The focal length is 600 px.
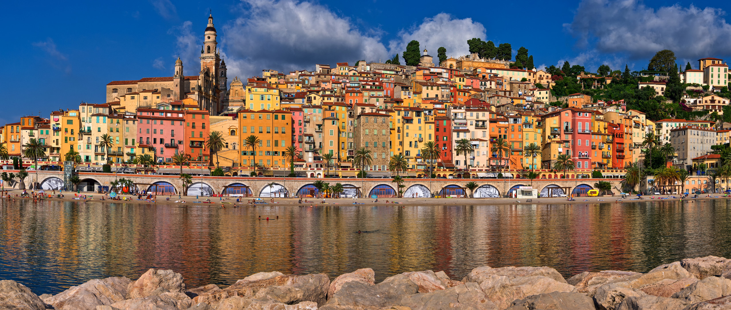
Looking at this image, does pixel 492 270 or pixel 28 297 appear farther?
pixel 492 270

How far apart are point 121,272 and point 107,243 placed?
13.4 metres

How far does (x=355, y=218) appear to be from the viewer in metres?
69.5

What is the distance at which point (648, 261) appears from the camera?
133 ft

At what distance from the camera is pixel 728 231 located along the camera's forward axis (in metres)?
57.3

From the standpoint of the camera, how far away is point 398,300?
2294cm

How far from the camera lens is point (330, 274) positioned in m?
34.8

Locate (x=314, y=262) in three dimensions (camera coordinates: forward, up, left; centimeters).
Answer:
(3950, -709, 340)

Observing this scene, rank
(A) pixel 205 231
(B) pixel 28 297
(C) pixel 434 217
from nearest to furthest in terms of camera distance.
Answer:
(B) pixel 28 297
(A) pixel 205 231
(C) pixel 434 217

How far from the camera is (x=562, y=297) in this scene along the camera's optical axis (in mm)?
20891

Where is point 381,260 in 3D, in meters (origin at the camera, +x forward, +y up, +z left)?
(40.25, -7.11, -1.06)

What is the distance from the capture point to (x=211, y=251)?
4375 centimetres

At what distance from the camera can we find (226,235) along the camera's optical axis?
52875mm

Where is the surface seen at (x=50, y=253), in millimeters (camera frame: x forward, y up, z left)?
(41969, -6929, 22129)

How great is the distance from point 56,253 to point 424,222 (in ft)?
122

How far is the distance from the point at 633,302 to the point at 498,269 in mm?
9945

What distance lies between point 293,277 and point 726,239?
143ft

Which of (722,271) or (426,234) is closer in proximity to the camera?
(722,271)

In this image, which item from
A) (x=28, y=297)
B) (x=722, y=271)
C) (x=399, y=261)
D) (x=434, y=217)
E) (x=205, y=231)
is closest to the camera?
(x=28, y=297)

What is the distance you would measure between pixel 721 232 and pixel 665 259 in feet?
66.0

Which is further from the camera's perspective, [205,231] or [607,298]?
[205,231]

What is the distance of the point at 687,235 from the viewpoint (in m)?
54.6

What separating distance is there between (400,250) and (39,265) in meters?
24.3
